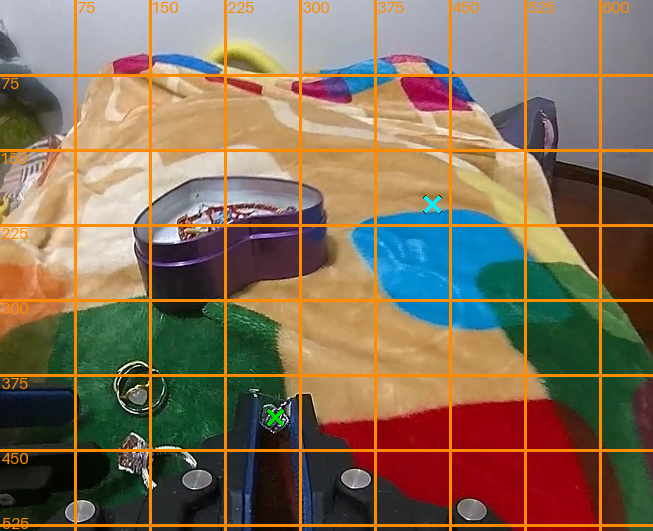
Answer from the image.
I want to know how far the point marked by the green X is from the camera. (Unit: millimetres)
119
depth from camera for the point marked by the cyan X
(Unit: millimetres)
240
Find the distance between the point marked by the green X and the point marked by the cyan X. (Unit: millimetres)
175
